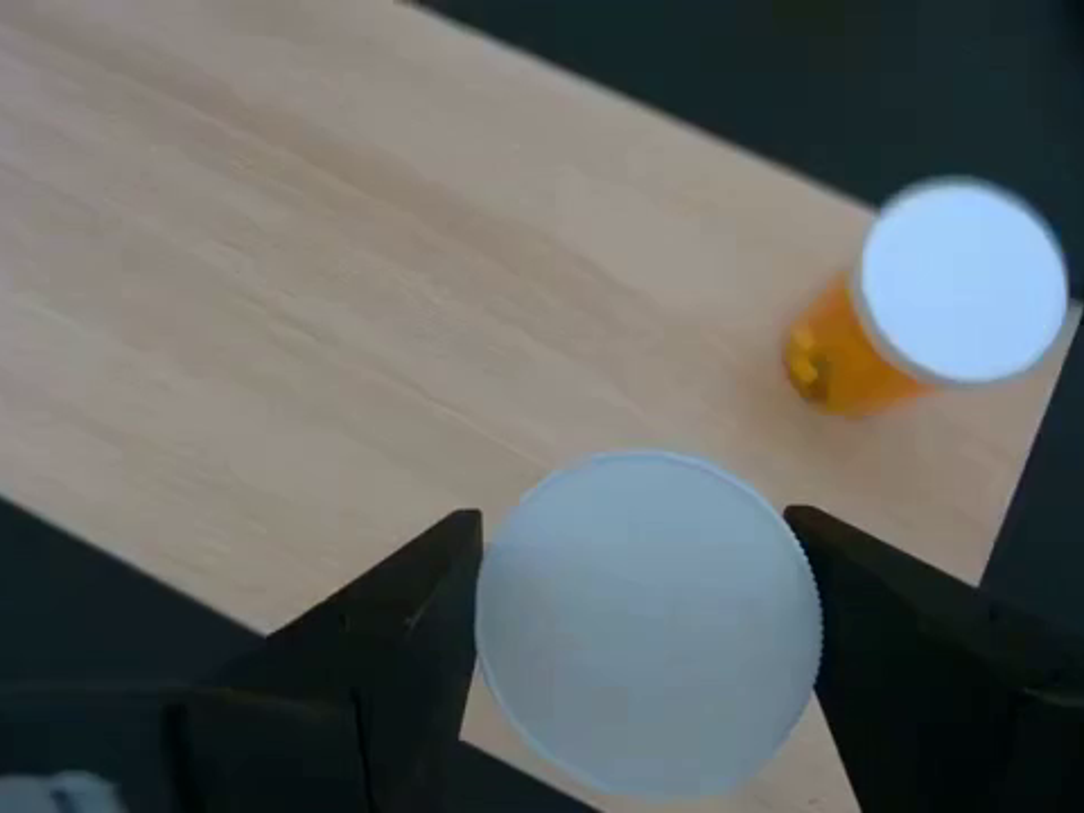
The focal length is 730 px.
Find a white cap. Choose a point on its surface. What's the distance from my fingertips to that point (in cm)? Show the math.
Where the fingertips would meet: at (632, 534), depth ≈ 10.9 cm
White cap: at (649, 610), depth ≈ 9.2 cm
Forward = object depth - fingertip depth = 9.2 - 10.9 = -1.7 cm
Right of the fingertips ≈ 0.1 cm
Down from the fingertips ≈ 0.7 cm
Total distance = sqrt(forward^2 + right^2 + down^2) = sqrt((-1.7)^2 + 0.1^2 + 0.7^2) = 1.8 cm
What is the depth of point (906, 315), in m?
0.15
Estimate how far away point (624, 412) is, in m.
0.22
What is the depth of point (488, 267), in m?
0.23
